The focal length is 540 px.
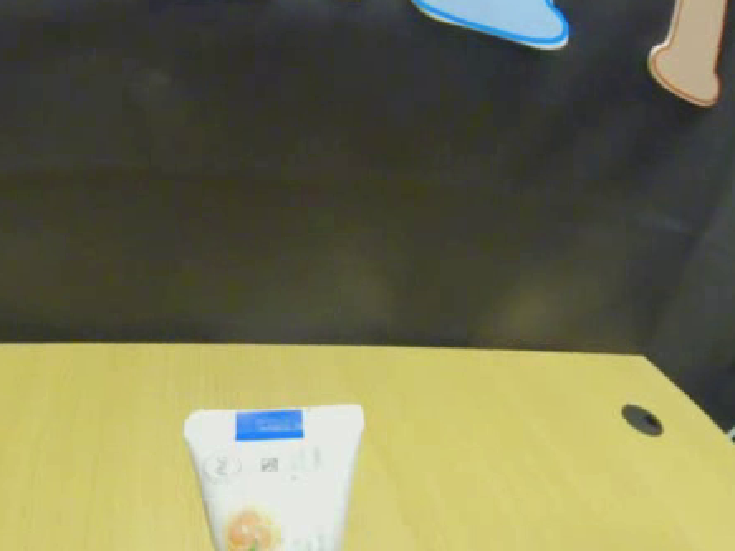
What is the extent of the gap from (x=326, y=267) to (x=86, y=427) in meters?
0.302

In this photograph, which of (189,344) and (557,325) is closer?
(189,344)

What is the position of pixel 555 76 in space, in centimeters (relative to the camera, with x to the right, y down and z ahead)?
(22.5, -27.4, 55.9)

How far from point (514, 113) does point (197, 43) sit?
0.336m

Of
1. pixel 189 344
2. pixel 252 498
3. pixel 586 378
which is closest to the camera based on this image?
pixel 252 498

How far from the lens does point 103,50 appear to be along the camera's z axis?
1.334 ft

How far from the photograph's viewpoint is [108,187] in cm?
45.3

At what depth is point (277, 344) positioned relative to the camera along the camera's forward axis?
0.565 m

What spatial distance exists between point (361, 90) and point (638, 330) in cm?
57.6

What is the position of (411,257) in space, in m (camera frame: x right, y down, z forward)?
(0.049, -0.024, 0.586)

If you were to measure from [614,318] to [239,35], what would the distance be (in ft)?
2.098

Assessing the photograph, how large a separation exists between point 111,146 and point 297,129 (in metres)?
0.175

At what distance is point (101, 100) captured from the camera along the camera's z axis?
423 millimetres

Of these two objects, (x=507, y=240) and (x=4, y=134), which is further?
(x=507, y=240)

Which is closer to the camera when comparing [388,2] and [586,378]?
[388,2]

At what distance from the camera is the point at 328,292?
1.867 feet

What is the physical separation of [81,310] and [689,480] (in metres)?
0.690

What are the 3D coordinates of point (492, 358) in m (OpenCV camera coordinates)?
(0.160, 0.112, 0.651)

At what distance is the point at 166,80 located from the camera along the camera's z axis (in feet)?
1.439

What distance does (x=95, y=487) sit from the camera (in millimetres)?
308

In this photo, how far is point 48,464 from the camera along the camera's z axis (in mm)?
316

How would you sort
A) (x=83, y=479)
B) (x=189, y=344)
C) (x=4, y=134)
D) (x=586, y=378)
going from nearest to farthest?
(x=83, y=479), (x=4, y=134), (x=189, y=344), (x=586, y=378)

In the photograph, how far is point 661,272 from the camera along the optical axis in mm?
729
